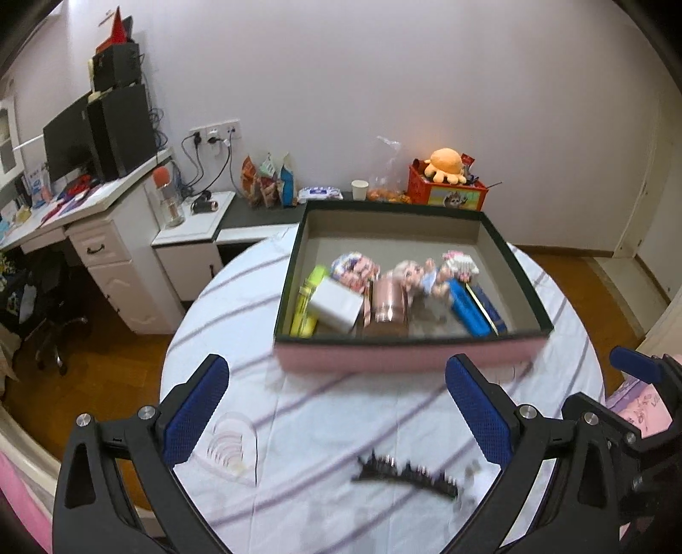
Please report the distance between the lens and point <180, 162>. 40.1 inches
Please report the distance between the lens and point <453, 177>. 37.8 inches
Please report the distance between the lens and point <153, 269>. 35.9 inches
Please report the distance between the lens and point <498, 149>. 41.0 inches
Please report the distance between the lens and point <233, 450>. 7.0 inches
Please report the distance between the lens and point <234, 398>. 8.5 inches
